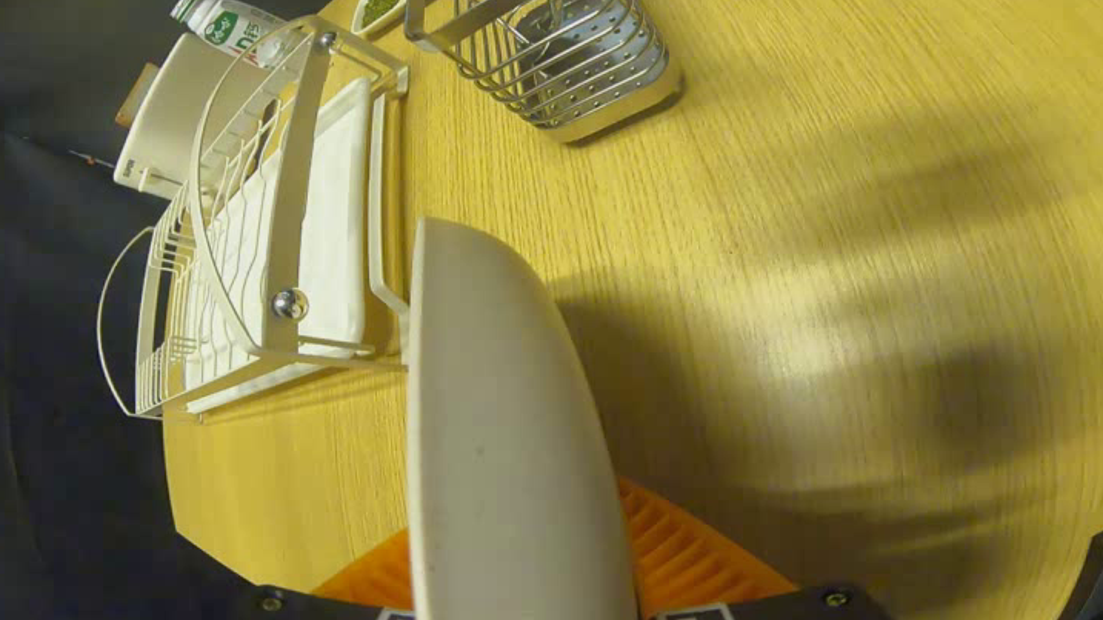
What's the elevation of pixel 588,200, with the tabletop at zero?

0.0 centimeters

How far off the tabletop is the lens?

17.5 centimeters

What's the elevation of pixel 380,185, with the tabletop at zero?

1.9 centimeters

